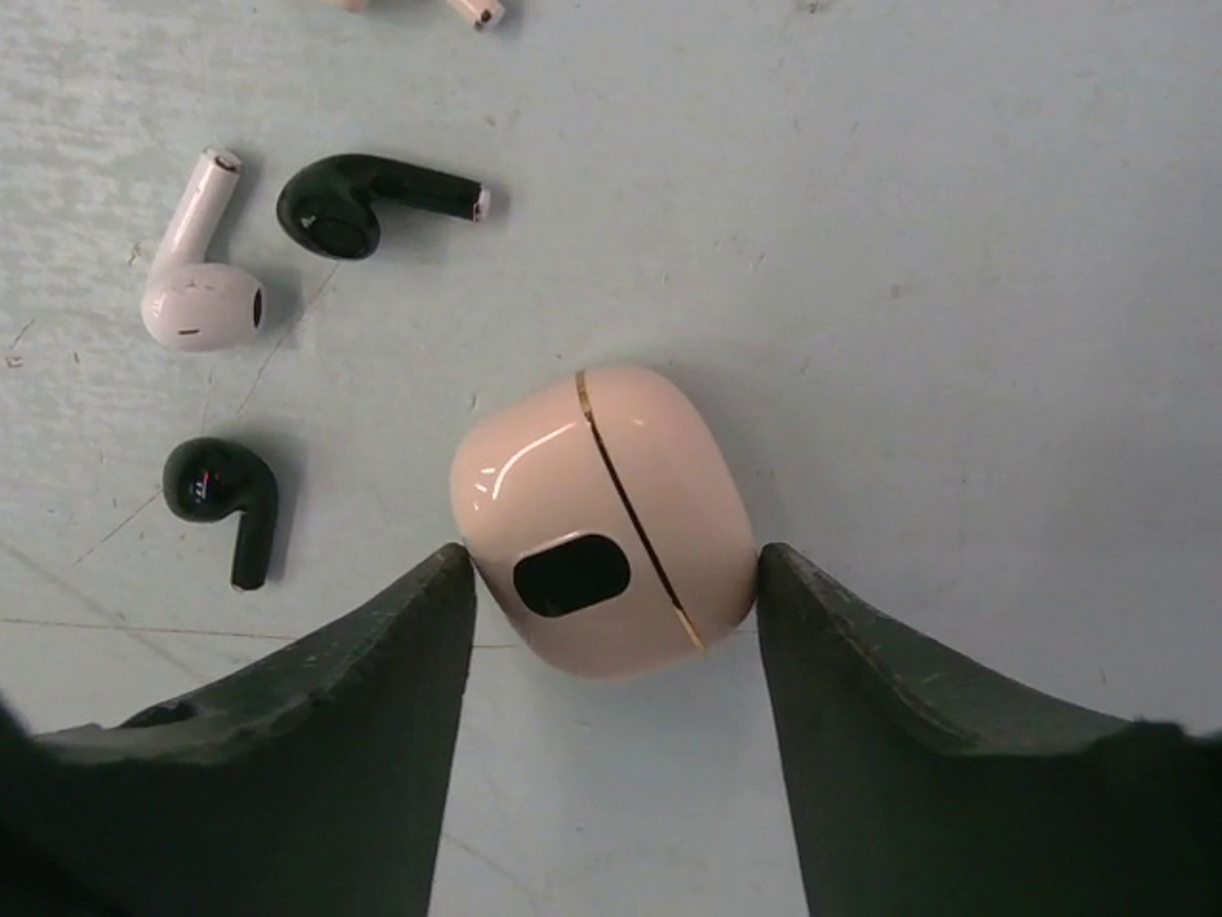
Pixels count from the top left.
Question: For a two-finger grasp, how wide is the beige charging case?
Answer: 0.043 m

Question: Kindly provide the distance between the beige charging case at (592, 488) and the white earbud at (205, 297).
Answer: 0.067 m

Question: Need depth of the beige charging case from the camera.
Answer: 0.127 m

